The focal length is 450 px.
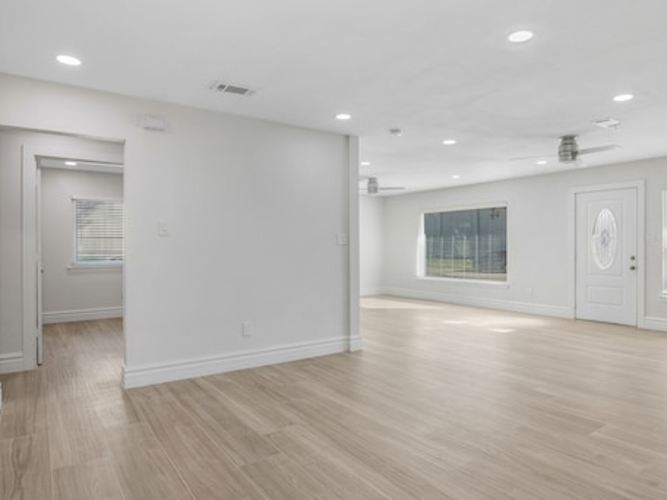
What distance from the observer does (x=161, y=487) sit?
241 cm

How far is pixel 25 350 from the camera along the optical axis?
15.5 feet

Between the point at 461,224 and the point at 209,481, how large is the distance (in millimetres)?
8313

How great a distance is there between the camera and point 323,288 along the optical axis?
522 cm

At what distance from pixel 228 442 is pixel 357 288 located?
286 cm

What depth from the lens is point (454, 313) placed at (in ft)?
26.9

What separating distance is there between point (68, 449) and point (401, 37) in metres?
3.35

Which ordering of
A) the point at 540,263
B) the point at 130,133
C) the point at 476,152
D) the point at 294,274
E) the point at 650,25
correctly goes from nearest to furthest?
the point at 650,25 → the point at 130,133 → the point at 294,274 → the point at 476,152 → the point at 540,263

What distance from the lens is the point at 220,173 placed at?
4.52m

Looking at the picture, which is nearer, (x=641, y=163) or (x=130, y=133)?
(x=130, y=133)

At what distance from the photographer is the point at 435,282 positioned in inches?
397

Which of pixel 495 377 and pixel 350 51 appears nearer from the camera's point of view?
pixel 350 51

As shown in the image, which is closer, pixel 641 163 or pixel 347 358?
pixel 347 358

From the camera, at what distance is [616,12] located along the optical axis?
97.8 inches

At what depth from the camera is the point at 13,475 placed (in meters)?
2.58

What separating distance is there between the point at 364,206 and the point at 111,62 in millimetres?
8070

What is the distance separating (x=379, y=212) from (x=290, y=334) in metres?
6.81

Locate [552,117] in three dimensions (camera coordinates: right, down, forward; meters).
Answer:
(2.27, -1.37, 4.54)

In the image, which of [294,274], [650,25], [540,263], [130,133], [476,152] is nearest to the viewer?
[650,25]

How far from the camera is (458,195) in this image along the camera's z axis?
31.2 feet

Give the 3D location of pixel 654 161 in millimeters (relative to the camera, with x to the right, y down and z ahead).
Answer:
(4768, -1312, 6433)

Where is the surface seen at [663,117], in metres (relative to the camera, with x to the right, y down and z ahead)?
(3.37, -1.35, 4.42)

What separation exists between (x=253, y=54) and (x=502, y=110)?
2.49 meters
